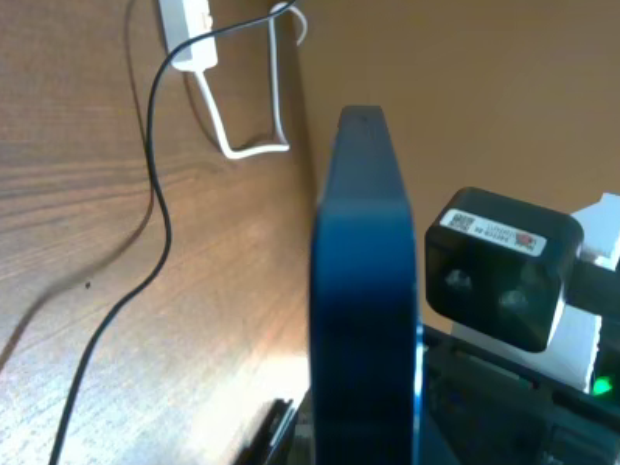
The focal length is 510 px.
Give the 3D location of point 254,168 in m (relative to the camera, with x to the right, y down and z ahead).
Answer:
(-0.071, -0.083, 0.667)

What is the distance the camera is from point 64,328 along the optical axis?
1.129 ft

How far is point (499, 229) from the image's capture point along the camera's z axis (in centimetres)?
14.2

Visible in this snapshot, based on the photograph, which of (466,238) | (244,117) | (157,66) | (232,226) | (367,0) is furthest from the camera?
(367,0)

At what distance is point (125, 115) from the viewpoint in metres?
0.420

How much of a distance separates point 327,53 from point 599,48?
0.449 metres

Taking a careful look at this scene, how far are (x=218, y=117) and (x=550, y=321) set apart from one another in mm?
463

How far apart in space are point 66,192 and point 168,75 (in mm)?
183

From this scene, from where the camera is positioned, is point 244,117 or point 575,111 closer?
point 244,117

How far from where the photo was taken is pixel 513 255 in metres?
0.137

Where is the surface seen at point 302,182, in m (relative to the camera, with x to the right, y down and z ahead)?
(-0.011, -0.085, 0.866)

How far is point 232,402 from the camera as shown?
56.0cm

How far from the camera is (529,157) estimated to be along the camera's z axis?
2.662ft

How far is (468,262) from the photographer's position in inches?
5.84

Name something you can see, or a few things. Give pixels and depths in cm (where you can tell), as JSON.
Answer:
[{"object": "phone", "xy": [365, 299], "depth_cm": 5.5}, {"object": "black cable", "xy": [168, 229]}]

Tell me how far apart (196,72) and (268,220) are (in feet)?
0.786

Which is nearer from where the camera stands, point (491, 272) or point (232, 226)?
point (491, 272)

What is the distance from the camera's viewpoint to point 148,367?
0.424 m
